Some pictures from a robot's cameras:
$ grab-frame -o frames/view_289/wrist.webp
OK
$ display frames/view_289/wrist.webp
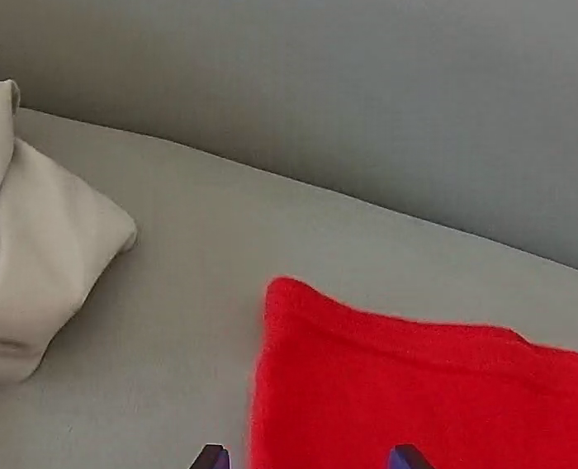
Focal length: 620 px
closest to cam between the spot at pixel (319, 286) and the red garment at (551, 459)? The red garment at (551, 459).
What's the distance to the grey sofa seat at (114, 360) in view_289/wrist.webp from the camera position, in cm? 21cm.
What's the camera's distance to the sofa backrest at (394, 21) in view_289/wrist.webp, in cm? 31cm.
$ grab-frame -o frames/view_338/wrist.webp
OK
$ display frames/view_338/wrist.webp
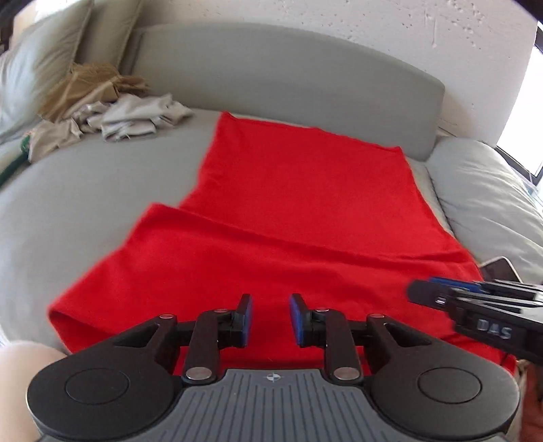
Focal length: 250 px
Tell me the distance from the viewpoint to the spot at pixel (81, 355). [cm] 5cm.
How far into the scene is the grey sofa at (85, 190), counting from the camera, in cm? 26cm.
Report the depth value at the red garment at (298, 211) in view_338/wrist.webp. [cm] 30cm.
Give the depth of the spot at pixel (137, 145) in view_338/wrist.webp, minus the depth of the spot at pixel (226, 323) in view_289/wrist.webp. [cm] 13cm.
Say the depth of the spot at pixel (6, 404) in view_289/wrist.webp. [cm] 19cm.
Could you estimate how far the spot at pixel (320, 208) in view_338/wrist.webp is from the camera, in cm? 31cm.
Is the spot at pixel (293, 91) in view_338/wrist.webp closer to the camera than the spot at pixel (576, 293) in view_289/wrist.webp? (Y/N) N.
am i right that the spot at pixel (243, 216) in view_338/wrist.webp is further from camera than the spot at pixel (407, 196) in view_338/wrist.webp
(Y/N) N.
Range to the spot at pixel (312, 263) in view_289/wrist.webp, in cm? 27cm.
